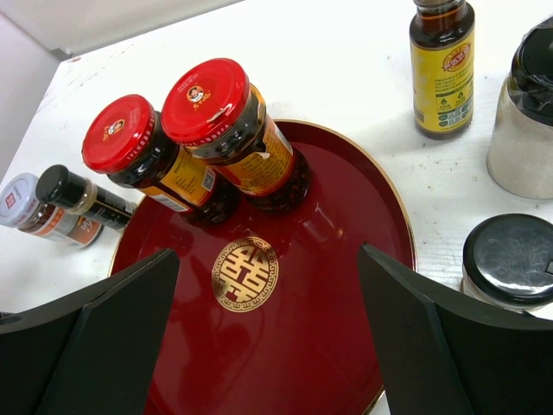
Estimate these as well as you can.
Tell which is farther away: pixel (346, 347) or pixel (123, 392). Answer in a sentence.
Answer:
Seen from the camera, of pixel (346, 347) and pixel (123, 392) the further one is pixel (346, 347).
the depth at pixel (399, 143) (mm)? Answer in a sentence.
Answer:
The depth at pixel (399, 143) is 302 mm.
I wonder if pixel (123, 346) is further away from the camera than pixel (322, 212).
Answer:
nope
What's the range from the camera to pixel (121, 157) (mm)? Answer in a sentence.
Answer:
Looking through the camera, pixel (121, 157) is about 235 mm away.
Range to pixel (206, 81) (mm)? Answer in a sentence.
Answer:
The camera is separated from pixel (206, 81) by 223 mm.
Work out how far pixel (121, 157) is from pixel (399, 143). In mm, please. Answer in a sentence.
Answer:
The distance from pixel (121, 157) to pixel (399, 143) is 229 mm.
